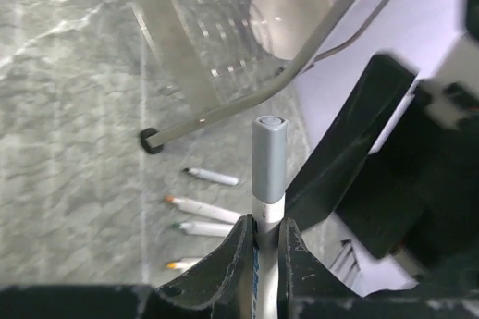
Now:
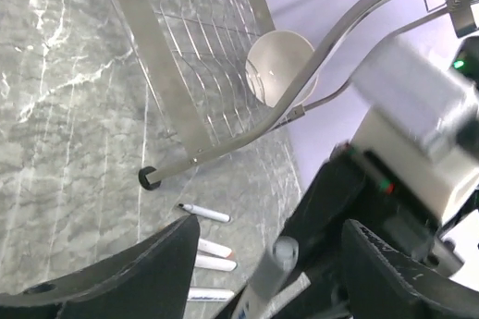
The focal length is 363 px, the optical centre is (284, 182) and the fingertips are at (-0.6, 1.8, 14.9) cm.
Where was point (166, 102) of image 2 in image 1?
[166, 53]
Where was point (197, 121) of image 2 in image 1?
[201, 75]
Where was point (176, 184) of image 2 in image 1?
[180, 146]
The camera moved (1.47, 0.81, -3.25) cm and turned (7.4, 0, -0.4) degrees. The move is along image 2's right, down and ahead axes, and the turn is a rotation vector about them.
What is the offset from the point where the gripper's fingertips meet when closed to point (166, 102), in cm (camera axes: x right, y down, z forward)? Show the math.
Match in image 1: (166, 53)
Lens distortion: small
With the camera's turn undone = (166, 53) rotated by (-7.4, 0, 0.4) degrees = (171, 103)
Shift in x = 171 - 166 = 5 px, too small to triangulate
Depth by eye ≈ 33.3 cm
Right of the camera = (x - centre x) × depth / focal length = (166 - 284) × 33.3 / 363 = -10.8 cm
Down from the camera = (y - centre y) × depth / focal length = (102 - 182) × 33.3 / 363 = -7.3 cm
Offset = (right, down, depth) - fingertips = (-10.8, -7.3, 33.3) - (-0.6, 1.8, 14.9) = (-10.2, -9.1, 18.4) cm
Would closing now pinch that exact spot? no
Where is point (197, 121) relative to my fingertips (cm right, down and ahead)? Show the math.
Match in image 1: (201, 75)
Lens distortion: small
With the camera's turn undone = (201, 75) rotated by (-7.4, 0, 0.4) degrees = (204, 124)
Shift in x = 204 - 197 = 7 px, too small to triangulate
Depth by eye ≈ 32.9 cm
Right of the camera = (x - centre x) × depth / focal length = (197 - 284) × 32.9 / 363 = -7.9 cm
Down from the camera = (y - centre y) × depth / focal length = (121 - 182) × 32.9 / 363 = -5.5 cm
Offset = (right, down, depth) - fingertips = (-7.9, -5.5, 32.9) - (-0.6, 1.8, 14.9) = (-7.3, -7.3, 18.0) cm
Would closing now pinch that exact spot? no
